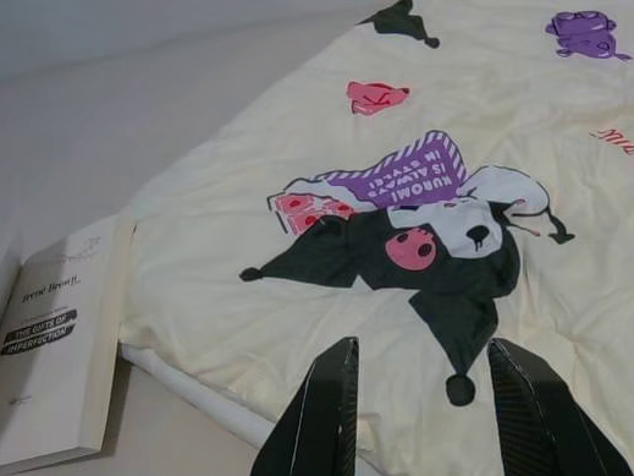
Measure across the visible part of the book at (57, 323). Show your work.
Actual span ≈ 19.5 cm
Edge pixels: (40, 467), (68, 236)
Span in the image = sqrt((68 - 40)^2 + (467 - 236)^2) = 233 px
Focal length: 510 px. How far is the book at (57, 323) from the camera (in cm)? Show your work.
Distance = focal length * actual span / span in the image = 510 * 19.5 / 233 = 42.7 cm
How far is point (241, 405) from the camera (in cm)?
34.3
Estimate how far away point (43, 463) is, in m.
0.368
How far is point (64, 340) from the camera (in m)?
0.394
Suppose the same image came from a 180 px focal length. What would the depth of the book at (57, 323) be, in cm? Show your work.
Distance = focal length * actual span / span in the image = 180 * 19.5 / 233 = 15.1 cm
